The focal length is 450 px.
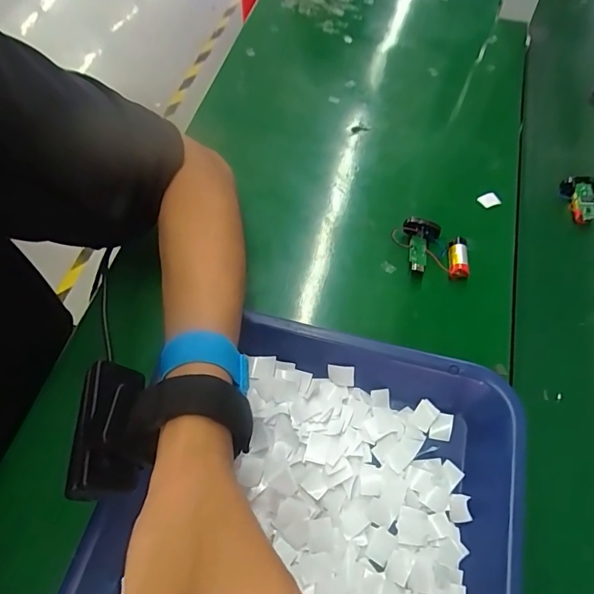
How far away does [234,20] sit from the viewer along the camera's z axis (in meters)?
1.83

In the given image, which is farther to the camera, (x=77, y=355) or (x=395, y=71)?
(x=395, y=71)

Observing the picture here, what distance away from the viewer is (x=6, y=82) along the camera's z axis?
0.24 metres

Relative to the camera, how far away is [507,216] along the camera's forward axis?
42.2 cm

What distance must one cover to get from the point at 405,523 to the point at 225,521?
14.7cm

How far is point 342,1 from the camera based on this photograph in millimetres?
588

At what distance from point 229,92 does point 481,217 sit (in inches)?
11.83

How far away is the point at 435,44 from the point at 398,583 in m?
0.58

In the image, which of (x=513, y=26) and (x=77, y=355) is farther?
(x=513, y=26)

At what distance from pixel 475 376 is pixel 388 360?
63 millimetres

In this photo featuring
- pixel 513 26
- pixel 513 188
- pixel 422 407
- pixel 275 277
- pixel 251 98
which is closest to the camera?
pixel 422 407

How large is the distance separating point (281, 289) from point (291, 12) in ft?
1.32

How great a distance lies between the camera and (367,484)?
0.951 feet

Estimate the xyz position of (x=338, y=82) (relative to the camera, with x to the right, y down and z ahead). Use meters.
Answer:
(0.049, -0.239, 0.512)

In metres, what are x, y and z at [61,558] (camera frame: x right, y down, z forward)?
(-0.164, 0.183, 0.314)

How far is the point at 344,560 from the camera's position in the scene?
0.27m

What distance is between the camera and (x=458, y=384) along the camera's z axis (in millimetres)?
310

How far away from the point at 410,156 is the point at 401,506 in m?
0.34

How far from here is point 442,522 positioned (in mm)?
282

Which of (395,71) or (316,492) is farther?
(395,71)

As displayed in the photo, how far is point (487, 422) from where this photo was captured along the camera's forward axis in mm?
312

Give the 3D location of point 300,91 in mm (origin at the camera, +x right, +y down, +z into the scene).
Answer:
(5, -230, 515)

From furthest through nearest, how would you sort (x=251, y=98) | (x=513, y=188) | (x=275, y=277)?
(x=251, y=98)
(x=513, y=188)
(x=275, y=277)
